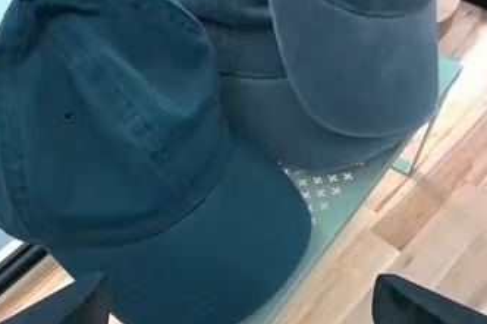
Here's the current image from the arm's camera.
Suppose the planner mirrors the frame horizontally. Which side, right or left, holds the grey hat at pixel [329, 126]?
Answer:
Left
If you cut the photo vertically between the grey hat at pixel [329, 126] and the denim hat at pixel [123, 181], would the denim hat at pixel [123, 181] be on the right-hand piece?
Answer:
No
Suppose you tipped the photo onto its side so its top edge faced right. Which of the denim hat at pixel [123, 181] or the grey hat at pixel [329, 126] would sit nearer the left edge?
Answer:
The denim hat
